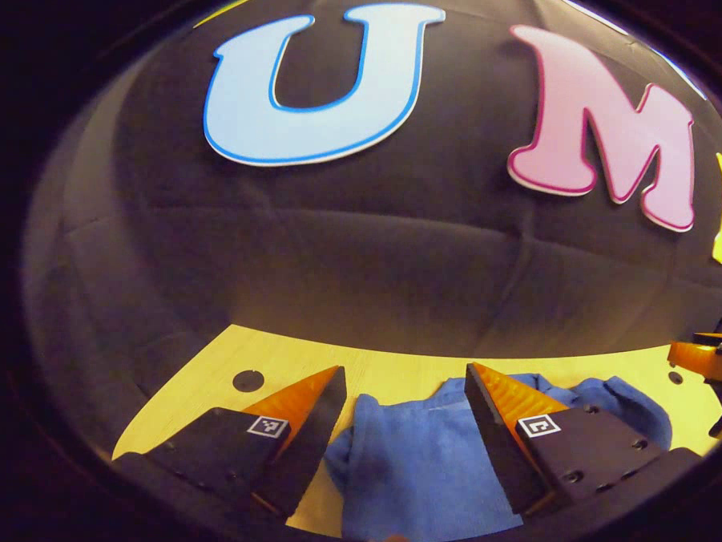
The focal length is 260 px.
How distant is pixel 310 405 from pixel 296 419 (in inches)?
0.49

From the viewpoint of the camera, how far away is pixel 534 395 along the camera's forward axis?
0.079 m

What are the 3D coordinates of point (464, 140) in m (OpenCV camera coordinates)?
(0.079, -0.124, 0.173)

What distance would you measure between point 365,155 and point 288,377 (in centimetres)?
35.1

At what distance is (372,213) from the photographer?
0.771 feet

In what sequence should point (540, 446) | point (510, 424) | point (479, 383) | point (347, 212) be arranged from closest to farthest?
point (540, 446)
point (510, 424)
point (479, 383)
point (347, 212)

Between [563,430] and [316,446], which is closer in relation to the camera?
[563,430]

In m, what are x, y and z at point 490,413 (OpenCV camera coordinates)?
(0.048, 0.064, 0.076)

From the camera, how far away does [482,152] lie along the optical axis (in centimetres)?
17.5

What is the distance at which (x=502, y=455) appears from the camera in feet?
0.195

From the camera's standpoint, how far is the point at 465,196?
0.203 meters

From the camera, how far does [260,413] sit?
8.3 cm

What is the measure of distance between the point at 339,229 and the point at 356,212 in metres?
0.028

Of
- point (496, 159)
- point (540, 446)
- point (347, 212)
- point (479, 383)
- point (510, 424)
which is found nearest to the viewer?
point (540, 446)

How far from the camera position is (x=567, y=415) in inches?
2.07

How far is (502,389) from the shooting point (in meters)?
0.091

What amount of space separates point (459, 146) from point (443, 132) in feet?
0.061

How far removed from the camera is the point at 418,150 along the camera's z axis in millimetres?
189

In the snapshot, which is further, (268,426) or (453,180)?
(453,180)

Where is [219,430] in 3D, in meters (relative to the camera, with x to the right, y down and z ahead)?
(-0.052, 0.059, 0.061)

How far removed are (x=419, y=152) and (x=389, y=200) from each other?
5.7 centimetres

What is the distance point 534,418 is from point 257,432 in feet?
0.305

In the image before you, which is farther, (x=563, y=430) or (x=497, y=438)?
(x=497, y=438)
